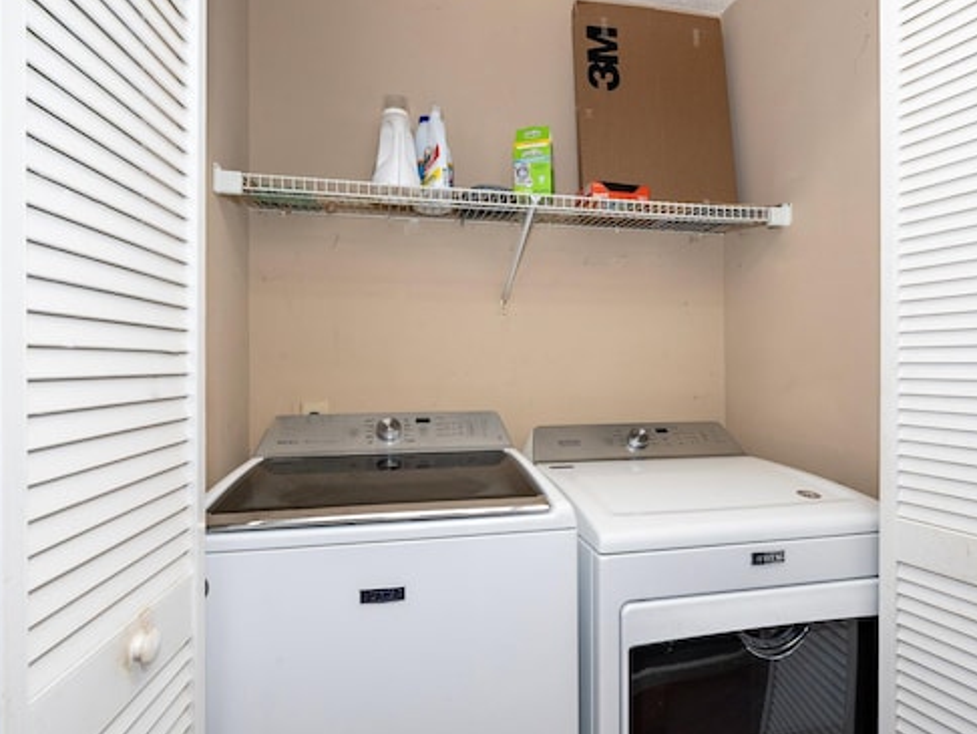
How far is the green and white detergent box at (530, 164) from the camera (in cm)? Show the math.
Edges: (532, 125), (533, 194)
Actual span ≈ 23.3 cm
Span in pixels = √((533 − 532)² + (194 − 125)²) = 69 px
Focal length ≈ 590 px
Depth = focal length × actual span ÷ span in pixels = 590 × 23.3 ÷ 69 = 199.2 cm
